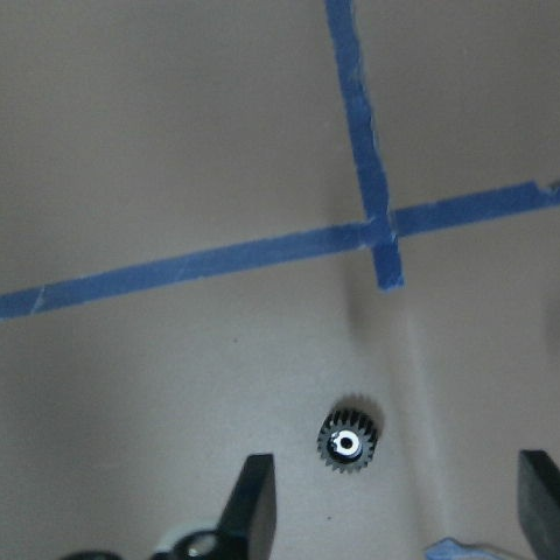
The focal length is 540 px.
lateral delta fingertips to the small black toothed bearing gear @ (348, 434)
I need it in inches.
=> 0.6 inches left
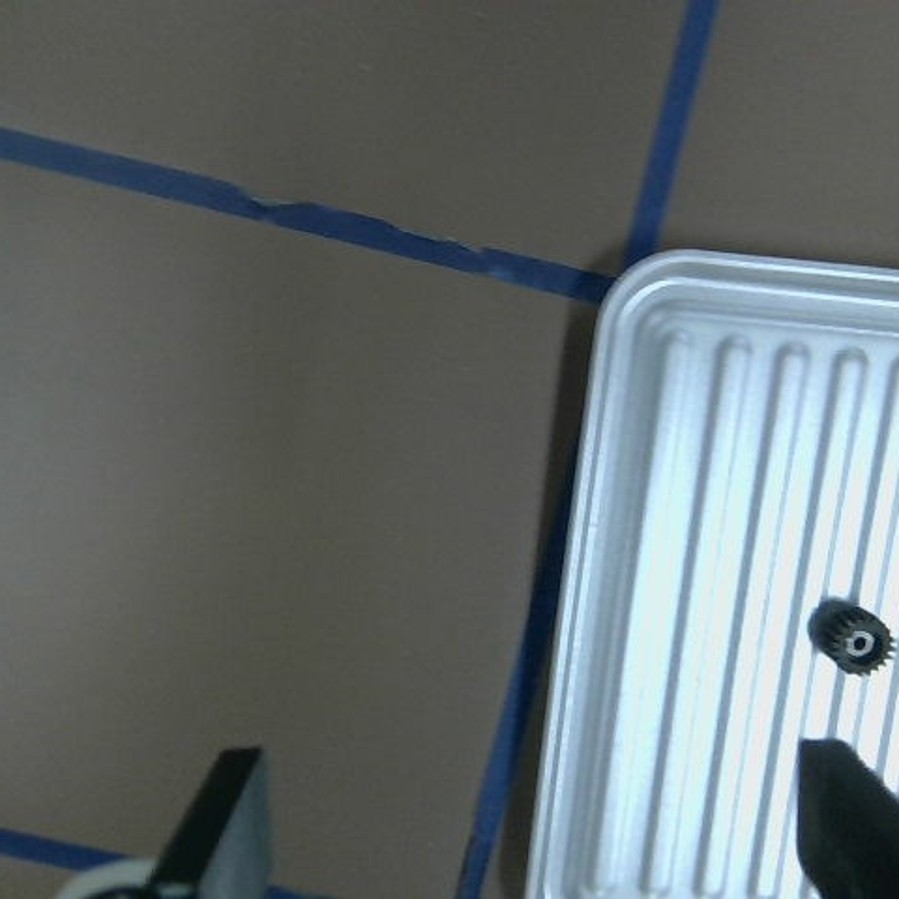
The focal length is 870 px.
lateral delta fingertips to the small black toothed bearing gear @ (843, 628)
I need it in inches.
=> 4.7 inches right
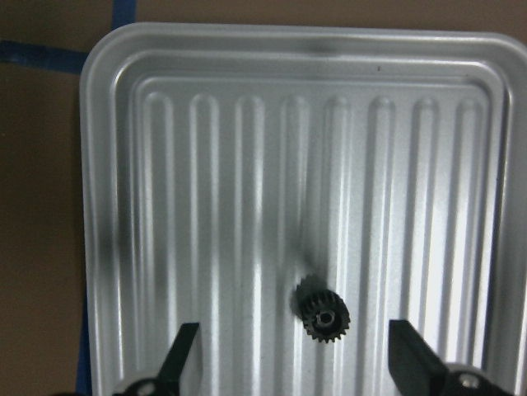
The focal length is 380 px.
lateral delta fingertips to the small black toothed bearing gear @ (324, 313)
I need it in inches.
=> 0.6 inches right
